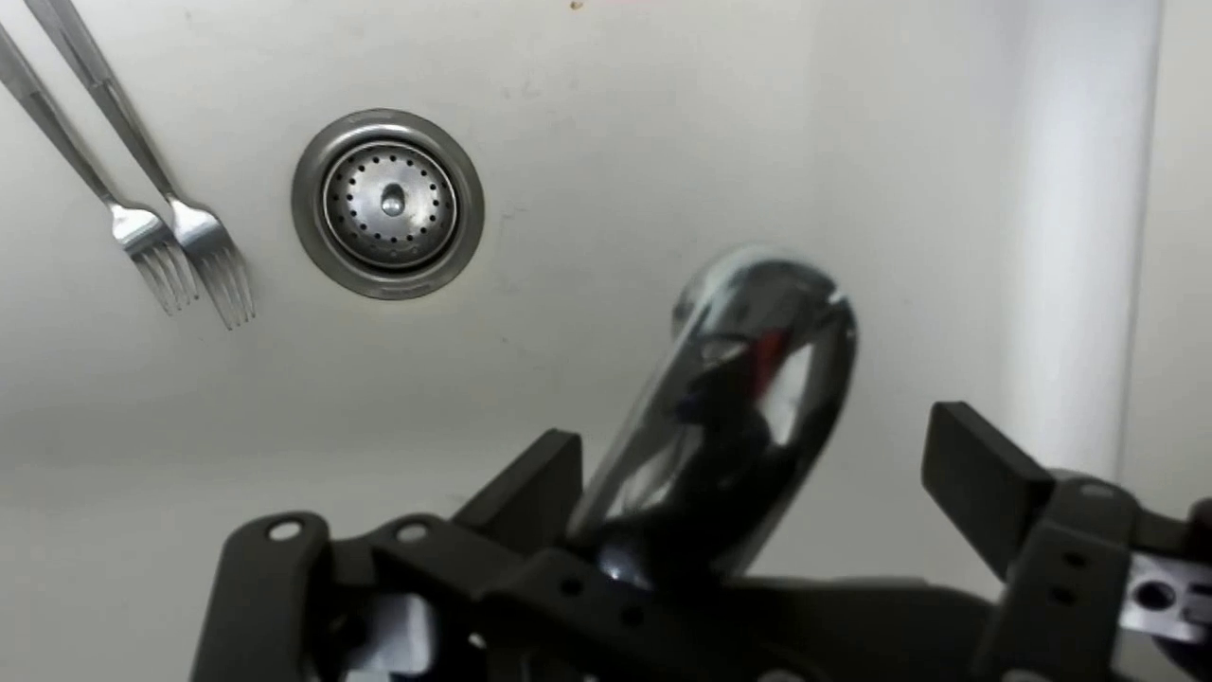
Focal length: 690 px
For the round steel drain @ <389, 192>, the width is 11.3 cm.
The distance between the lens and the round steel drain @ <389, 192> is 42.8 cm.
